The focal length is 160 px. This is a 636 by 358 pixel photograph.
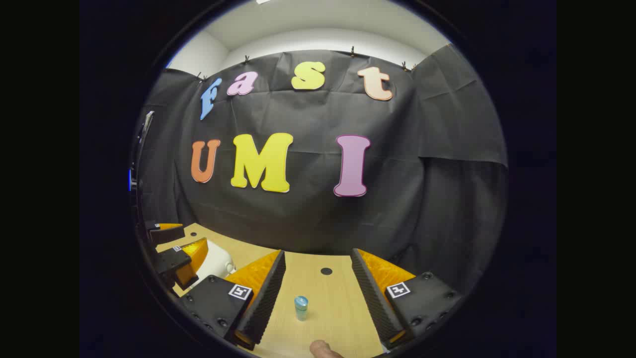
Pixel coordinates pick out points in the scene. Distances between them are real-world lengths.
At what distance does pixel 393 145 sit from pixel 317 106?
1.376 feet

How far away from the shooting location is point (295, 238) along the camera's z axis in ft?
2.569

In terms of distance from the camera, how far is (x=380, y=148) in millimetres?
671

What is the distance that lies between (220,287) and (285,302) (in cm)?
52.7

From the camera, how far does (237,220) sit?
0.808m

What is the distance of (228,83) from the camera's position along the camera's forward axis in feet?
2.310

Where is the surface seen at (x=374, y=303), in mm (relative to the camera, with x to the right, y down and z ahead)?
(36, 75, 72)

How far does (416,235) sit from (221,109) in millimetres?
1410

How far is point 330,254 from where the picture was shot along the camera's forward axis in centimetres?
79.9

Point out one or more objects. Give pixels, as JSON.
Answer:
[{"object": "small blue skin care tube", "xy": [300, 307]}]

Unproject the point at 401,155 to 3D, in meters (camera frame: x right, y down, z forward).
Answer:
(0.426, -0.215, 0.699)

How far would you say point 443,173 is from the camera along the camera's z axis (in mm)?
614

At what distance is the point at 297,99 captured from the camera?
2.191ft

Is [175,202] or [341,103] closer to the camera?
[341,103]

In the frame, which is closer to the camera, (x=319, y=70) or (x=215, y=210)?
(x=319, y=70)

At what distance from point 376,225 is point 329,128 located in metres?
0.573

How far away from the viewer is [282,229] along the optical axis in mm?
774
